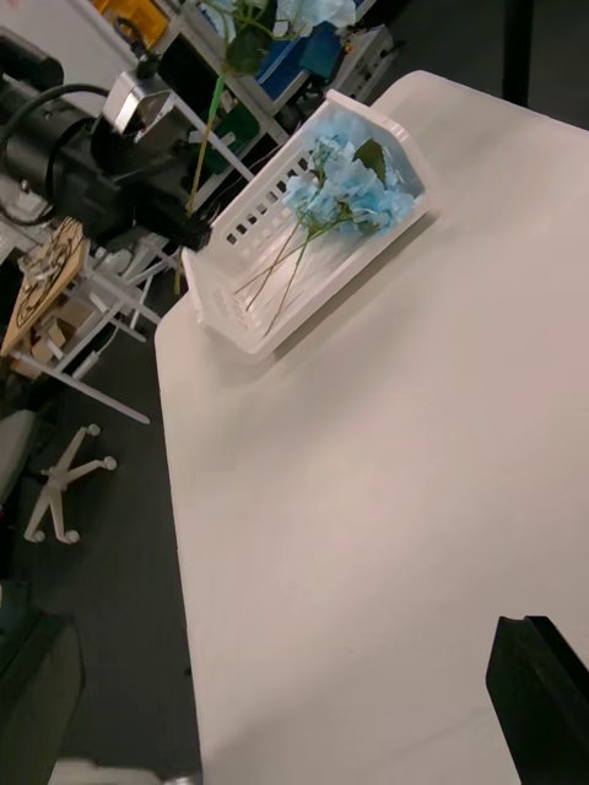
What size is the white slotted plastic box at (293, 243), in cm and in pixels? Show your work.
True size ≈ 35.3 cm
Endpoints: (213, 330), (400, 127)
Size in pixels = √((400 - 213)² + (330 - 127)²) = 276 px
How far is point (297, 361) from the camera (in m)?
0.70
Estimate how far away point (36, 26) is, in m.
1.72
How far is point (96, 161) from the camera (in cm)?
41.6
